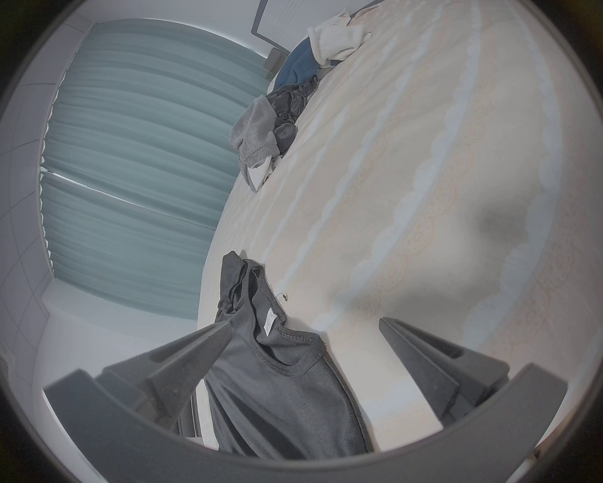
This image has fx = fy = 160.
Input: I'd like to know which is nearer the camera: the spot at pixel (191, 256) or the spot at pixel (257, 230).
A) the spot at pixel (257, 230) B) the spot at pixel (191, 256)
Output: A)
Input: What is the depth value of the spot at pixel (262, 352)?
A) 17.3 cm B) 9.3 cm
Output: A)
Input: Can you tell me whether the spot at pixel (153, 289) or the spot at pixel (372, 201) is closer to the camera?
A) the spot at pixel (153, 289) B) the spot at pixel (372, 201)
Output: B)
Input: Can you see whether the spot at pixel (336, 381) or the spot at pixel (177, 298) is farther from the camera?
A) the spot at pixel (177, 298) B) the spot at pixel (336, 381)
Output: A)
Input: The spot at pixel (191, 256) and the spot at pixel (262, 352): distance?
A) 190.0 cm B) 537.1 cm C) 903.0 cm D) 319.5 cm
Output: A)
